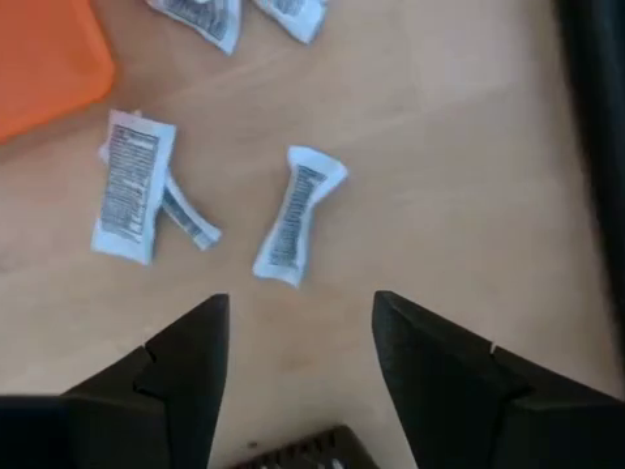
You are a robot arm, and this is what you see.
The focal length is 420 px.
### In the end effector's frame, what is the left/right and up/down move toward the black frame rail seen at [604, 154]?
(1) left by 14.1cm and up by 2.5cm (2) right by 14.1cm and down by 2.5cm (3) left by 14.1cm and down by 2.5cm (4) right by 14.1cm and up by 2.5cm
4

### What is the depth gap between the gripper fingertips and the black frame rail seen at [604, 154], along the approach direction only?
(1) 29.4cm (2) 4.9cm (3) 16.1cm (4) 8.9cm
4

